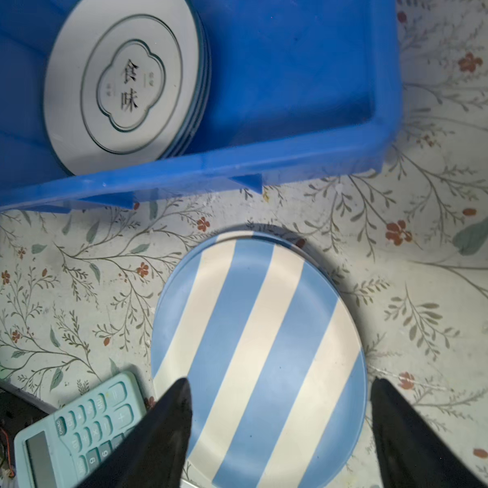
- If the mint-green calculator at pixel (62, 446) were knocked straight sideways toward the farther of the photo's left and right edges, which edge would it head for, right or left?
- right
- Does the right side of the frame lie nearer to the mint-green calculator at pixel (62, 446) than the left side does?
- no
